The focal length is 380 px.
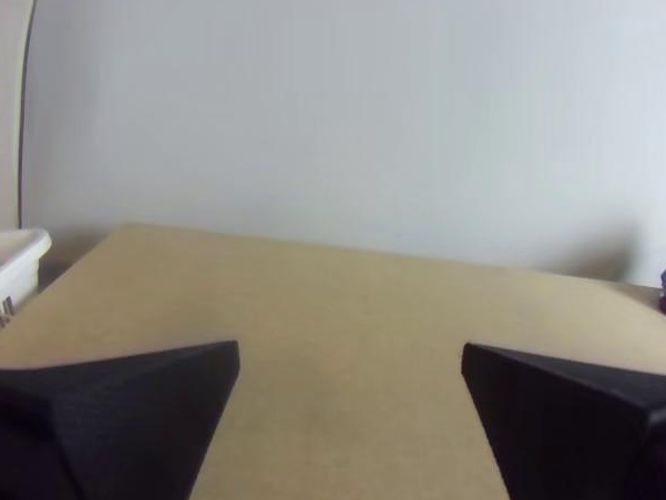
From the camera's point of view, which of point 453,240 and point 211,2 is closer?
point 211,2

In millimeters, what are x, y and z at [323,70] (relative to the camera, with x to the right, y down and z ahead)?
(-18, -290, 570)

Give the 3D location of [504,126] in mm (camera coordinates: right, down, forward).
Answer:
(311, -226, 622)

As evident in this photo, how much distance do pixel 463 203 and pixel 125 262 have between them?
0.56m

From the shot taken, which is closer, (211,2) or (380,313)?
(380,313)

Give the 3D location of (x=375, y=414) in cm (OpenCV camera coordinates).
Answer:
(2.9, 11.8, 25.6)

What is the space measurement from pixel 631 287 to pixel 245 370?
744 millimetres

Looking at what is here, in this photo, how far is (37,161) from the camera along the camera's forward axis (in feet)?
1.91

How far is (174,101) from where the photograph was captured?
57.0 centimetres

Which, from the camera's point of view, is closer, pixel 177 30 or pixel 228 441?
pixel 228 441

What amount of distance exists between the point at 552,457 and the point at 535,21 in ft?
2.45

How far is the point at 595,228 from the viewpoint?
71.8 cm

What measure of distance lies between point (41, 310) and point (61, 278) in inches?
2.57

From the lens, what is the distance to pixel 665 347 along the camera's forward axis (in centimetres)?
38.8

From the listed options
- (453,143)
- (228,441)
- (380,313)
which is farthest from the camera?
(453,143)

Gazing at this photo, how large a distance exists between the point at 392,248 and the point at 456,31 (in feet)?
1.35

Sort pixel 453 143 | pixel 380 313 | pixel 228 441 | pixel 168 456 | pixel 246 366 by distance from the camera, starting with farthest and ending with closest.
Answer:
pixel 453 143 > pixel 380 313 > pixel 246 366 > pixel 228 441 > pixel 168 456

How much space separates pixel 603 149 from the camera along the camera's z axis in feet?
2.12

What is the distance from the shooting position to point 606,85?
1.938 feet

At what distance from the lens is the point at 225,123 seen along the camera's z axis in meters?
0.59

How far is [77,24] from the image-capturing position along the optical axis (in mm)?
492

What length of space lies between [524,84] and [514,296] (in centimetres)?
39.7

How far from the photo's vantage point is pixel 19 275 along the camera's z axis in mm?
287
